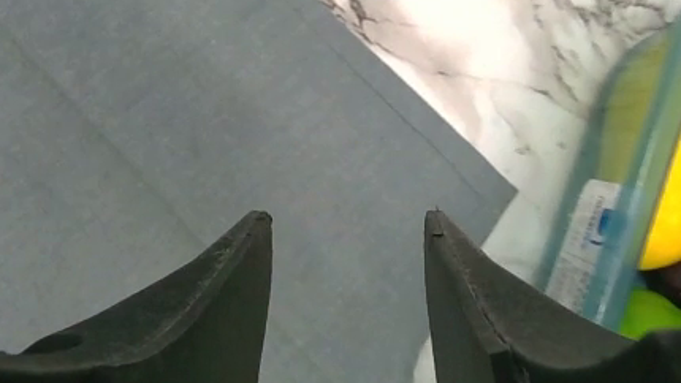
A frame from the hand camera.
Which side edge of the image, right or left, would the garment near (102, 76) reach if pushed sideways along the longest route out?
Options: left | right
right
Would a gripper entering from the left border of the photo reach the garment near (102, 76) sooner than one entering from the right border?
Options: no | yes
yes
